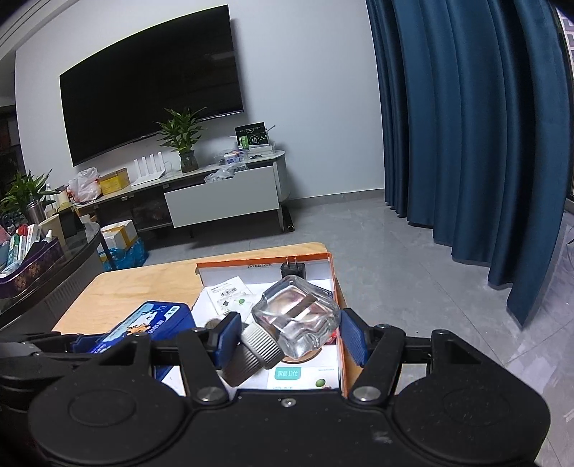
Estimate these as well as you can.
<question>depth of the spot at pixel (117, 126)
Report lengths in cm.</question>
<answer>141.3 cm</answer>
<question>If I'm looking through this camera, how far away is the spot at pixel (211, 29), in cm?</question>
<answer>118.8 cm</answer>
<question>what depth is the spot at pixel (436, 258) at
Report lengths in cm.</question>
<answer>110.4 cm</answer>
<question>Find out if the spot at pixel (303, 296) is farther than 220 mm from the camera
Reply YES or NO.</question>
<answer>NO</answer>
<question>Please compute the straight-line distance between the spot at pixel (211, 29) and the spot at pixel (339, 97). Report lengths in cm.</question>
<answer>96.7 cm</answer>
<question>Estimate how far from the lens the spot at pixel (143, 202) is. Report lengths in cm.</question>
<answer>144.7 cm</answer>
